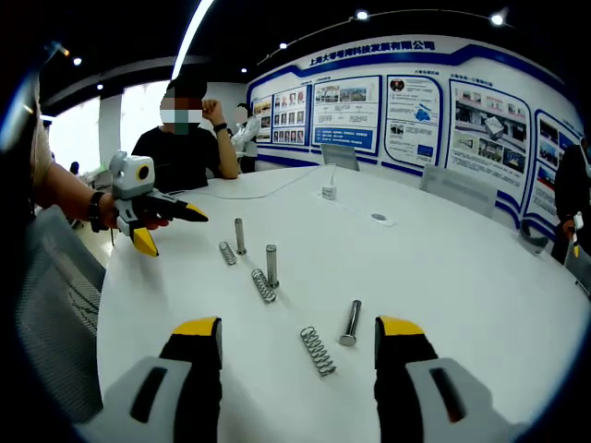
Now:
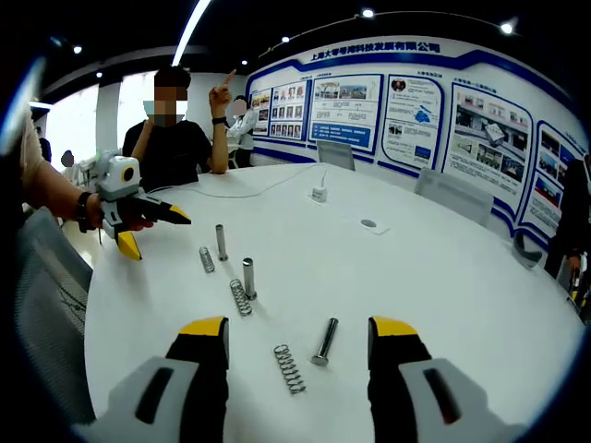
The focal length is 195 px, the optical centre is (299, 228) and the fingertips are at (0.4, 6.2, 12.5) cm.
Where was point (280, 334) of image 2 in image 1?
[303, 319]
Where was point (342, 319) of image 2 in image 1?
[364, 302]
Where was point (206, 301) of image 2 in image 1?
[226, 292]
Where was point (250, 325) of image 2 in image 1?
[274, 311]
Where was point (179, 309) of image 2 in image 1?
[197, 303]
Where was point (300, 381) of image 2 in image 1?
[330, 362]
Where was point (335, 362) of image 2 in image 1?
[362, 342]
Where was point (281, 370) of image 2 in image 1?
[308, 353]
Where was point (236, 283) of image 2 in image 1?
[258, 273]
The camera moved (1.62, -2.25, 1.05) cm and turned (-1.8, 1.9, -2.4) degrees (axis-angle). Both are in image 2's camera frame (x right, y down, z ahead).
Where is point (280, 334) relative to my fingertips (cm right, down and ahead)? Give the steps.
In image 1: (303, 319)
Lens distortion: too large to triangulate
Depth by eye ≈ 18.6 cm
Right of the camera ≈ -2.0 cm
Down from the camera ≈ 11.3 cm
From the fingertips = (right, down, depth) - fingertips = (-2.0, 11.3, 18.6) - (0.4, 6.2, 12.5) = (-2.4, 5.1, 6.1) cm
Would closing now pinch that exact spot? no
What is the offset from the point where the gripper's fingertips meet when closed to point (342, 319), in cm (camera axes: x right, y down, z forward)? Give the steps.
In image 1: (364, 302)
Lens distortion: too large to triangulate
Depth by eye ≈ 21.0 cm
Right of the camera ≈ 5.2 cm
Down from the camera ≈ 10.8 cm
From the fingertips = (right, down, depth) - fingertips = (5.2, 10.8, 21.0) - (0.4, 6.2, 12.5) = (4.8, 4.6, 8.5) cm
Would closing now pinch that exact spot? no
